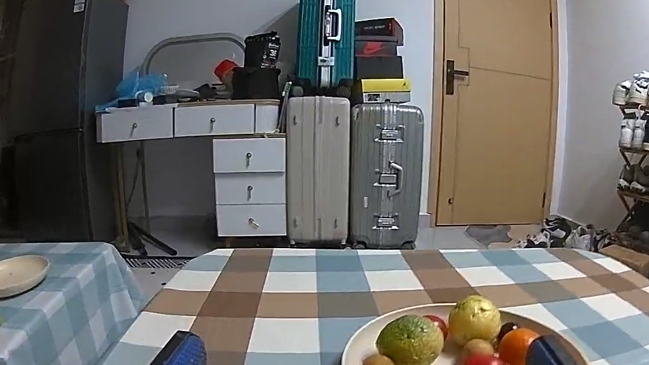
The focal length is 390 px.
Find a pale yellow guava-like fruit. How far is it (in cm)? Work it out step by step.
Pixel: (474, 321)
Endpoints: (447, 322), (501, 322)
Size in the image = 501 − 447 = 54 px
True size ≈ 4.7 cm
Distance from the camera = focal length × true size / size in the image = 390 × 4.7 / 54 = 33.9 cm
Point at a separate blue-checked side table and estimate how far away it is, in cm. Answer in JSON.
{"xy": [63, 320], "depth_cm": 52.9}
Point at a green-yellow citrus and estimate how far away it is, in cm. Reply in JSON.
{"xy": [410, 343], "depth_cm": 28.0}
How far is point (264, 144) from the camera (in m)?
1.723
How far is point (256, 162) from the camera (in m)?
1.739
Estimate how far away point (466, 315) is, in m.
0.317
